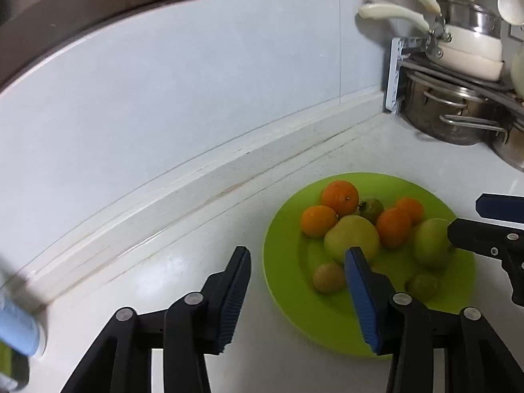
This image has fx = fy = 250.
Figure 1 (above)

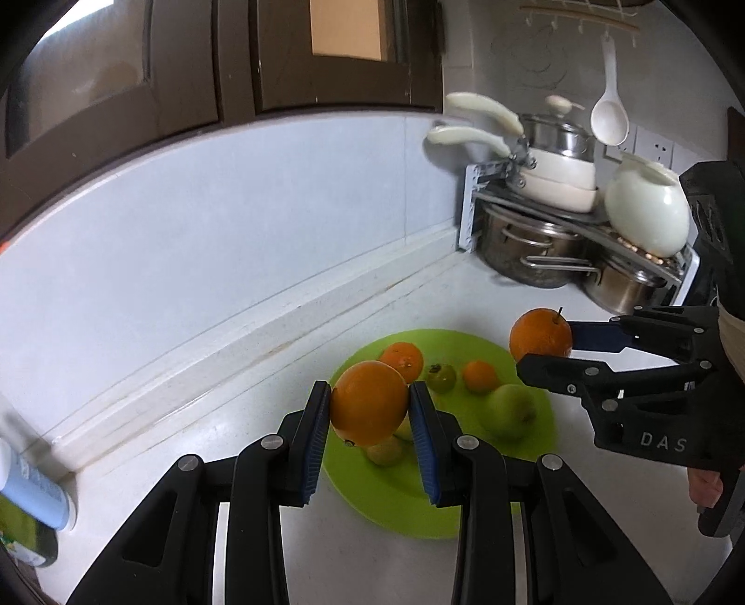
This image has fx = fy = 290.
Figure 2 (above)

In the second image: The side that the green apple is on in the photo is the right.
